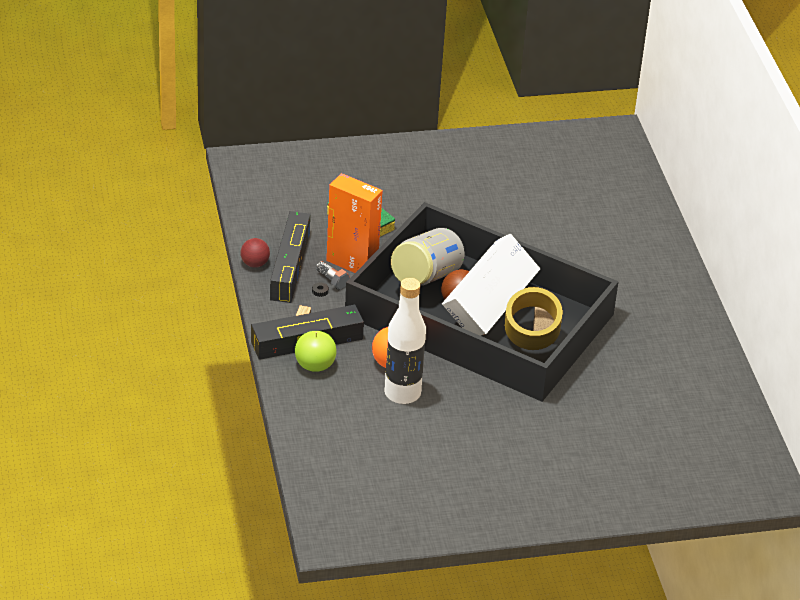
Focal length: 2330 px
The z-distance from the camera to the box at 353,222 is 3.96 metres.
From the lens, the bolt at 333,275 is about 3.99 metres away.
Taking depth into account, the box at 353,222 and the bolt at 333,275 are 0.10 metres apart.
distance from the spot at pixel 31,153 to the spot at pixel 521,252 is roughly 1.88 metres
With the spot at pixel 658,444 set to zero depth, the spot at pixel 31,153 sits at 1.72 metres.
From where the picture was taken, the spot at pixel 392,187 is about 4.22 metres away.
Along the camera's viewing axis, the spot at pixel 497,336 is 3.92 metres out.
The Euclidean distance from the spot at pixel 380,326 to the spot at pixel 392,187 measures 0.39 metres.
